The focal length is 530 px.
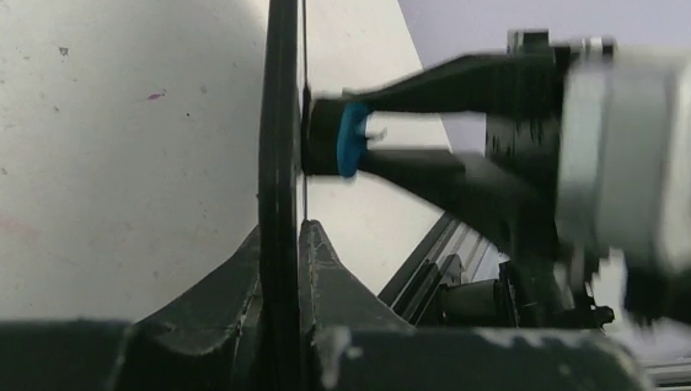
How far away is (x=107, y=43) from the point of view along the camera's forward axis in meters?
0.263

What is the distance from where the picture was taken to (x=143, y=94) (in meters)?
0.277

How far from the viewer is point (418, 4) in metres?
0.750

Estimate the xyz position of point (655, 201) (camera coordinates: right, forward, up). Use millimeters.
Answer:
(63, 112, -1)

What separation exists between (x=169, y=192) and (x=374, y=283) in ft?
0.734

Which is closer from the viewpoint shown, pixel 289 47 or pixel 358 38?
pixel 289 47

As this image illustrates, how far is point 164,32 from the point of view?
0.303m

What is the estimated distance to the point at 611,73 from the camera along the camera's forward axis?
11.8 centimetres

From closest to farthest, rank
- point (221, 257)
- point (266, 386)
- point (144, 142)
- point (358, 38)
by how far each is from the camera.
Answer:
point (266, 386) → point (144, 142) → point (221, 257) → point (358, 38)

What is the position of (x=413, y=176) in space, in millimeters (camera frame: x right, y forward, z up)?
(27, 219, 8)

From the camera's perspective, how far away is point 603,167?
119 millimetres

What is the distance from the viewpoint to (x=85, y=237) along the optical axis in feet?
0.743

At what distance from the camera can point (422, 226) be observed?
0.582m

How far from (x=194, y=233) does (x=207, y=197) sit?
25 millimetres

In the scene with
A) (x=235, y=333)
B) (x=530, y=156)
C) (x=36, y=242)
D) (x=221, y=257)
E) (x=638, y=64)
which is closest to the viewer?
(x=235, y=333)

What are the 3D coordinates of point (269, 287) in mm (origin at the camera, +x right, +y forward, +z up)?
(-13, 91, -16)

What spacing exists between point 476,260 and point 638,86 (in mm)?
620

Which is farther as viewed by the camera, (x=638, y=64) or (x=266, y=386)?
(x=638, y=64)

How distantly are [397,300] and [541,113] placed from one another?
334 millimetres

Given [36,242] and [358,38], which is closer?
[36,242]

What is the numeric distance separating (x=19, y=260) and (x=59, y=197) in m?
0.032

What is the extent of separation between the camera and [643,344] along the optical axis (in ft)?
2.589

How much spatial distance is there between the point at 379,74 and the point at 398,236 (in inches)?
7.47
